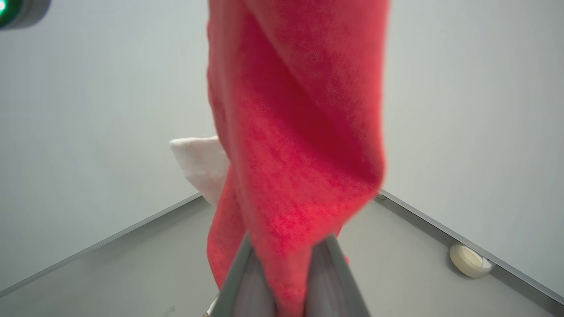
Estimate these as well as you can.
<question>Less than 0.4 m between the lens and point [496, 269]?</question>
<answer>no</answer>
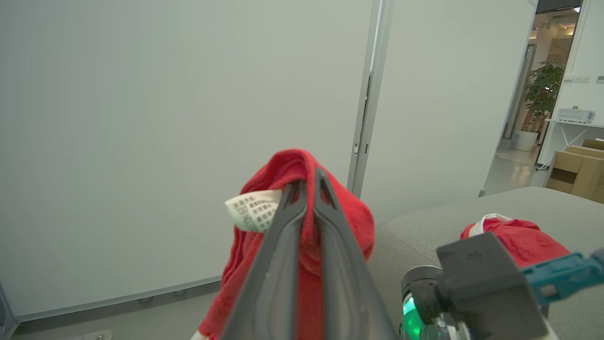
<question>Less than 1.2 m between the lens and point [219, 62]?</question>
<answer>yes</answer>
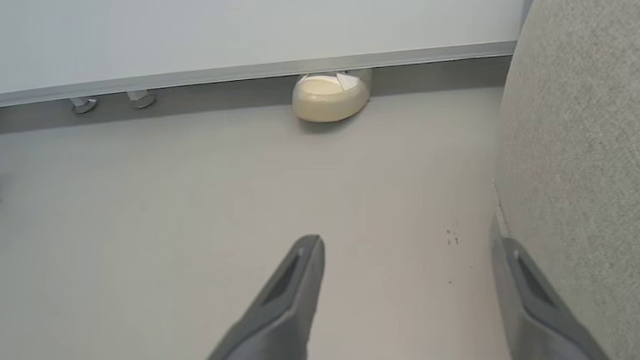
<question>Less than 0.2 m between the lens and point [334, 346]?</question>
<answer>no</answer>
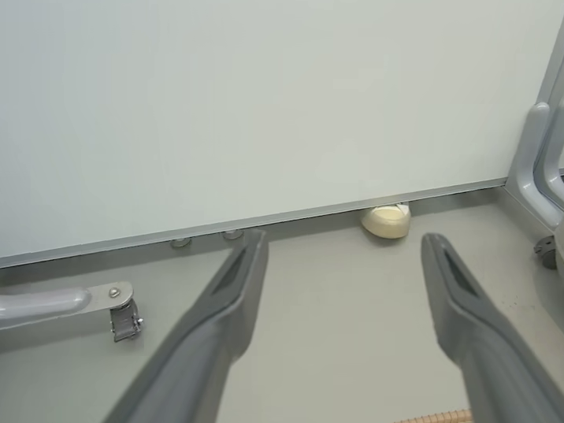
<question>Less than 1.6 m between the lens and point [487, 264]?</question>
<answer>yes</answer>
